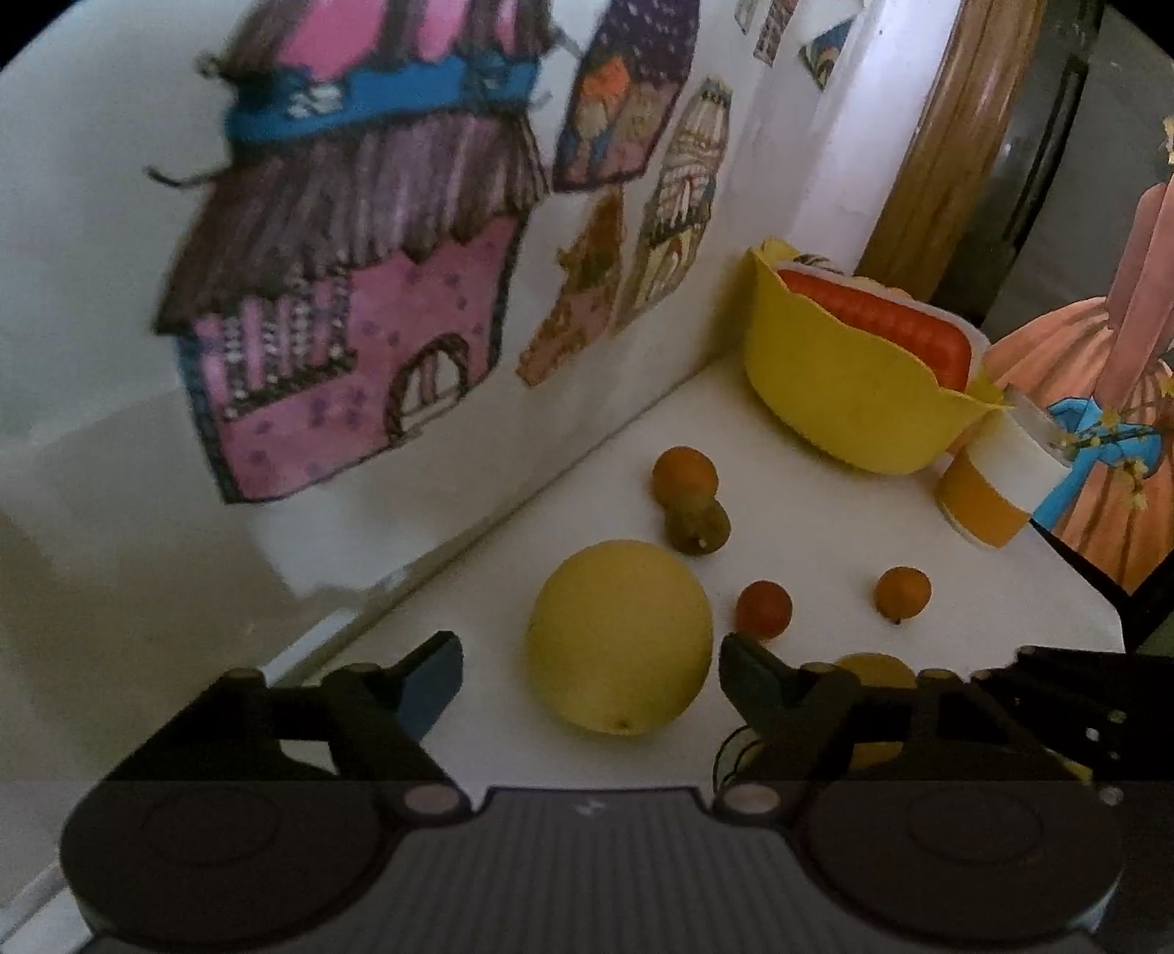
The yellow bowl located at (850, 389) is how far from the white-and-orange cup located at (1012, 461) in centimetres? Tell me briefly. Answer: Estimated: 14.6 centimetres.
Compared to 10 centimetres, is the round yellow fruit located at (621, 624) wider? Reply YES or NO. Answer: NO
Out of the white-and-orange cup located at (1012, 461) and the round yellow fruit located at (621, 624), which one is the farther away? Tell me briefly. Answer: The white-and-orange cup.
